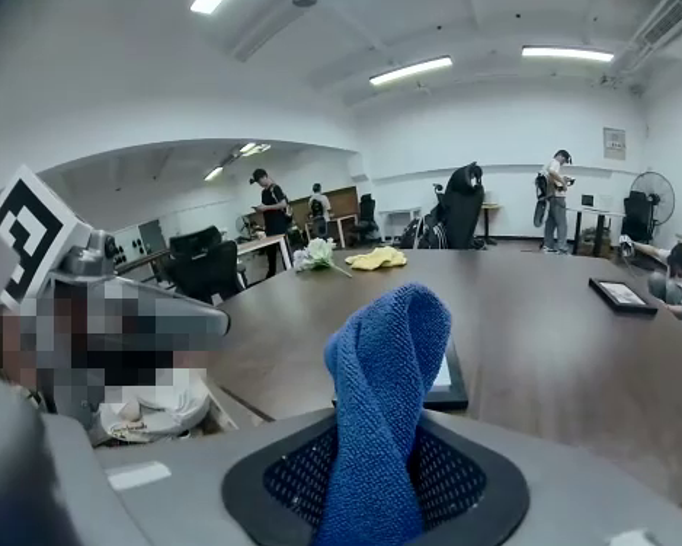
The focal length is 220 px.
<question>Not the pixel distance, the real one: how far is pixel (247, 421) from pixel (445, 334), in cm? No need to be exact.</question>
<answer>Straight line: 26 cm.</answer>
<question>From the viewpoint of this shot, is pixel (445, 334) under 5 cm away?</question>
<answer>No.</answer>
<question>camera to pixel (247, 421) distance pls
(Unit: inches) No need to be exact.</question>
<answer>Around 9 in.</answer>
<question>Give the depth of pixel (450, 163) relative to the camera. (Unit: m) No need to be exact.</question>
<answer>About 3.73 m.</answer>
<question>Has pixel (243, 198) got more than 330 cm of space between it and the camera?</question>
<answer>Yes.</answer>
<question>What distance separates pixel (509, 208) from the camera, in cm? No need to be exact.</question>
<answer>Pixel (509, 208) sits about 326 cm away.</answer>
